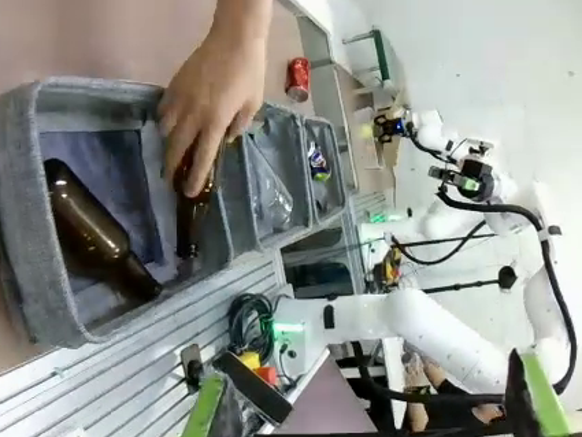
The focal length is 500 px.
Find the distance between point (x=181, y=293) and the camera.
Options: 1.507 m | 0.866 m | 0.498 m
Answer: 0.498 m
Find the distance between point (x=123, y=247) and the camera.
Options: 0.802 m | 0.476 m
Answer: 0.476 m
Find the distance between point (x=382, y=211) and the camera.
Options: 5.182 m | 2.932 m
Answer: 2.932 m
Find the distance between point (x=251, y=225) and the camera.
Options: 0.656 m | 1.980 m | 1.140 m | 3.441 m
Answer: 0.656 m
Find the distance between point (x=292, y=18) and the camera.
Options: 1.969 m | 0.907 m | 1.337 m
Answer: 1.337 m
